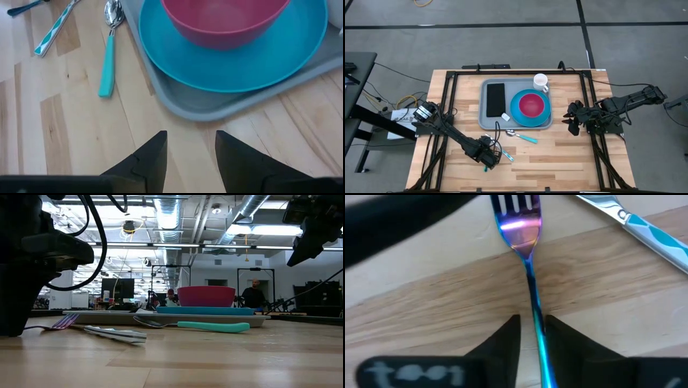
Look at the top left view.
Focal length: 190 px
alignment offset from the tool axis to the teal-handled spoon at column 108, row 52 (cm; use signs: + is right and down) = -11.7, -2.9
